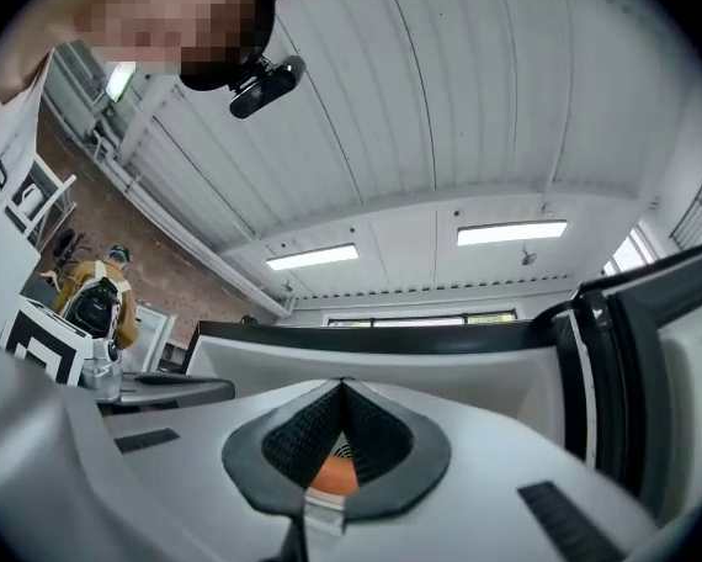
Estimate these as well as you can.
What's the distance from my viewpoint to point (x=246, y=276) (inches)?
About 127.2 in.

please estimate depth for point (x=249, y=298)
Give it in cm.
About 320.9 cm.

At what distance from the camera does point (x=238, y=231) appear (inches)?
About 90.3 in.

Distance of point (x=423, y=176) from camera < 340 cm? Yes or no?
Yes.

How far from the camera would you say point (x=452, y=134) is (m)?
About 1.159 m.

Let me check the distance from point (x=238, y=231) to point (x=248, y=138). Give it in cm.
About 134.1 cm.

